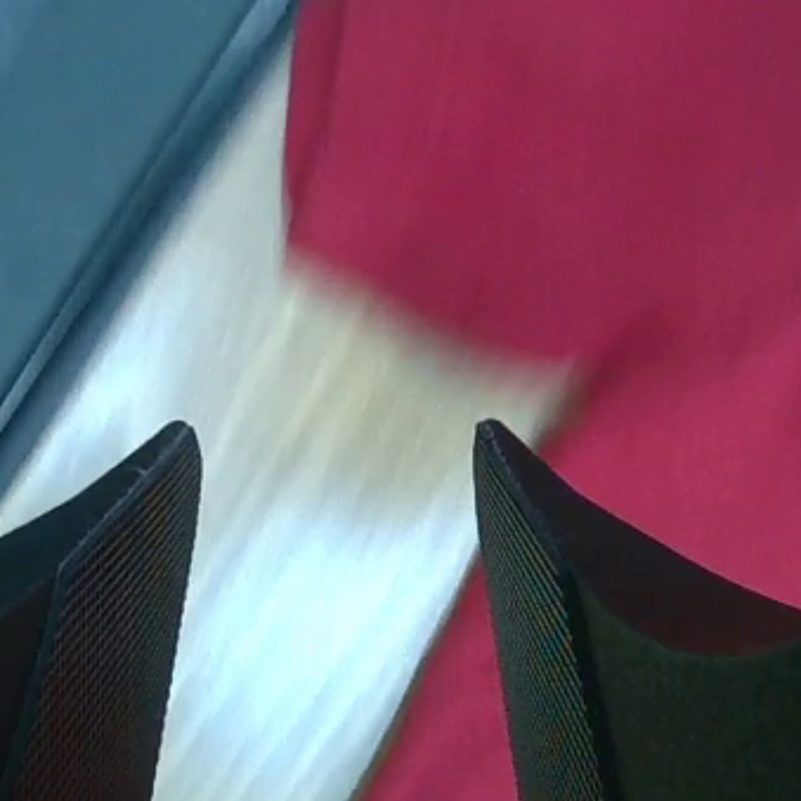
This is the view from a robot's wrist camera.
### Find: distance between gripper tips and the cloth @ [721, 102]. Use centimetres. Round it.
13

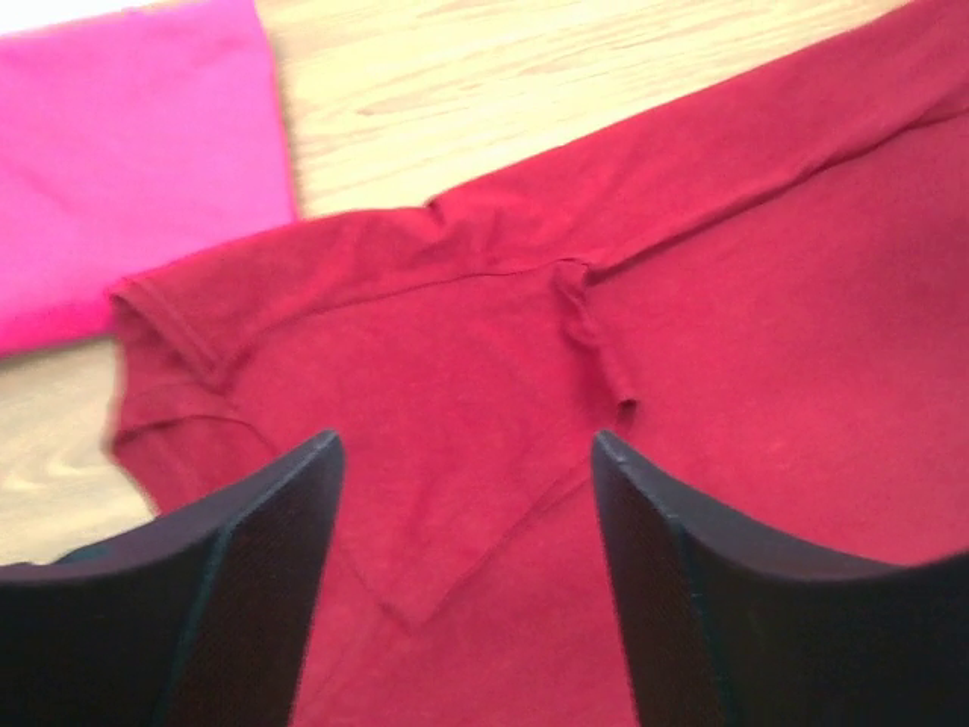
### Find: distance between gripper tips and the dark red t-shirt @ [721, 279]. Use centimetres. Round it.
27

